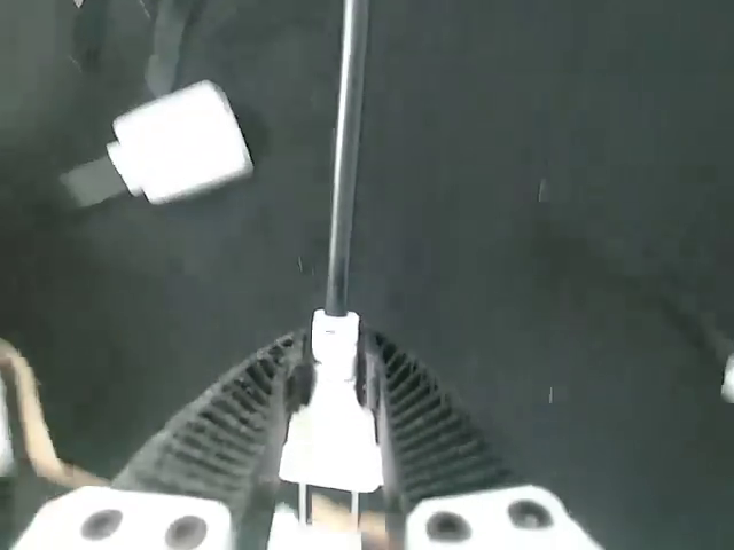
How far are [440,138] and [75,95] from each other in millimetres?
170

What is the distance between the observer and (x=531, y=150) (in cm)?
24.5

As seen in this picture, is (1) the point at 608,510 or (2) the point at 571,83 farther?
(1) the point at 608,510

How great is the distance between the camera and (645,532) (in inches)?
11.25

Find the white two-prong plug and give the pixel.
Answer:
(333, 431)

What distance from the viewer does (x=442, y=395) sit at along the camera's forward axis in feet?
0.333

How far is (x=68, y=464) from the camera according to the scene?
0.276m

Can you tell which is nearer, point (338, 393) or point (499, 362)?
point (338, 393)

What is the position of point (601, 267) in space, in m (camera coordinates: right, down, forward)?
(0.118, 0.000, 0.255)

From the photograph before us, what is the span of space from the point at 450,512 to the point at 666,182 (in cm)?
23.0

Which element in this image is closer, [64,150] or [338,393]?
[338,393]

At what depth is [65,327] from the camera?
10.29 inches

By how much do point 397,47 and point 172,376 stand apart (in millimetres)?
194

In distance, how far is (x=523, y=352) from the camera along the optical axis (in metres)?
0.264

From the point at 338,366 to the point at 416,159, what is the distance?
149mm

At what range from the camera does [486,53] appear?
23.7 cm

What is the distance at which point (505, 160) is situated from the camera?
245 millimetres

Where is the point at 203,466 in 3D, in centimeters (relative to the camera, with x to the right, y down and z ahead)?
(-2.5, 3.2, 8.5)
